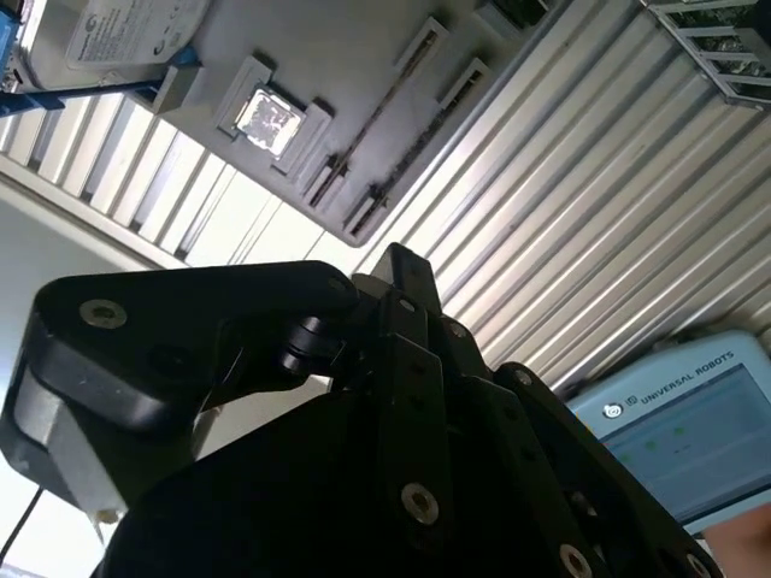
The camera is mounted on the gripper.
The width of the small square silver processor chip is 36 millimeters.
